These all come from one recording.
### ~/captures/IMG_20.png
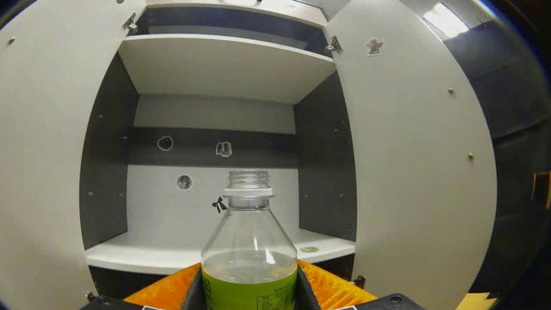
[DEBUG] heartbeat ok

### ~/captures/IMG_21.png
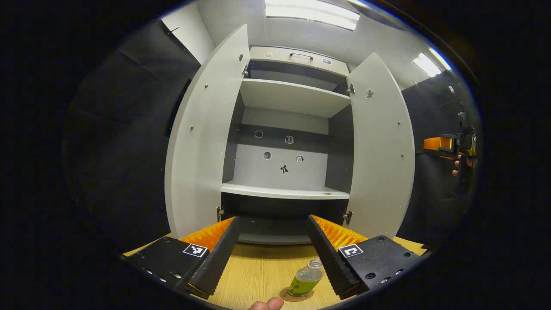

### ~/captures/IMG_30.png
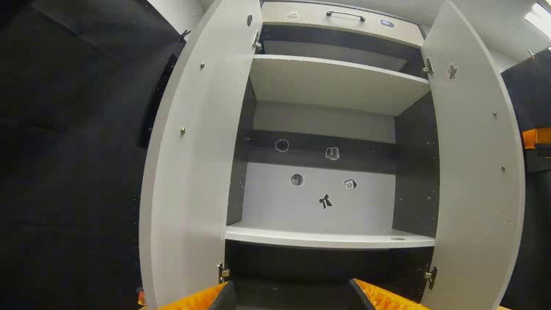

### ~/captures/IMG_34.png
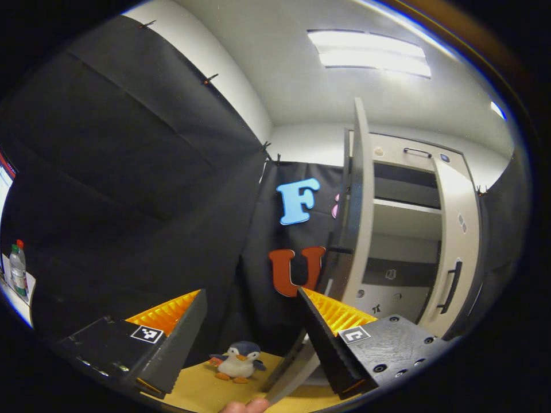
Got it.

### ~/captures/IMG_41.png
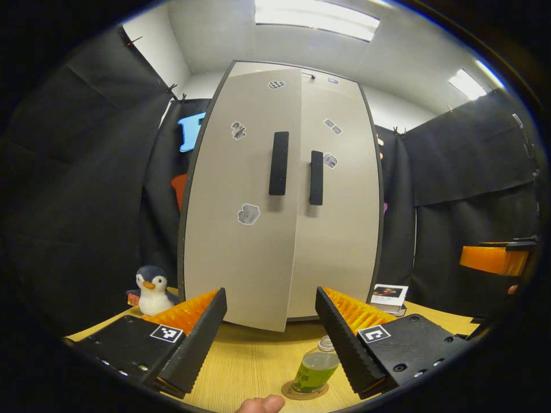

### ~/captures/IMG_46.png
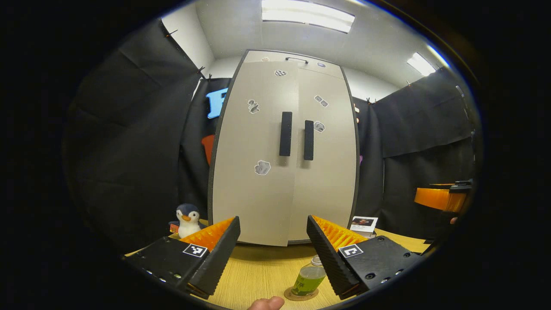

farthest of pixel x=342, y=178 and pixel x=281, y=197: Pixel x=342, y=178
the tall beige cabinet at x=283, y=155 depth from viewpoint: 14.4 in
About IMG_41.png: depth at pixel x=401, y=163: 42.0 in
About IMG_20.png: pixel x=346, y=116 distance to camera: 16.0 in
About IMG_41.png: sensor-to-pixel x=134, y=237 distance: 32.5 in
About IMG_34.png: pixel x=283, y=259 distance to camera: 42.0 in
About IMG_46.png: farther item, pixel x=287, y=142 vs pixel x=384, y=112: Pixel x=384, y=112
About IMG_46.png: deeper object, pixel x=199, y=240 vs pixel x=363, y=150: Pixel x=363, y=150
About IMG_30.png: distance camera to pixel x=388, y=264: 23.1 in
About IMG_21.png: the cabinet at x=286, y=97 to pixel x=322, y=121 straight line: 11.1 in
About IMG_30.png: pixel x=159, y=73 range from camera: 45.4 in
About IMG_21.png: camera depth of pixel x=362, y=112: 16.3 in
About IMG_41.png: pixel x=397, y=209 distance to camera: 41.0 in
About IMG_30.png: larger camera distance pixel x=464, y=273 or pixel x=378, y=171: Pixel x=378, y=171
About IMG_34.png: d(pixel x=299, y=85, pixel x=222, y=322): 100.8 in
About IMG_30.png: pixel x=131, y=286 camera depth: 28.8 in
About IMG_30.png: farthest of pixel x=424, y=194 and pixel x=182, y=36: Pixel x=182, y=36
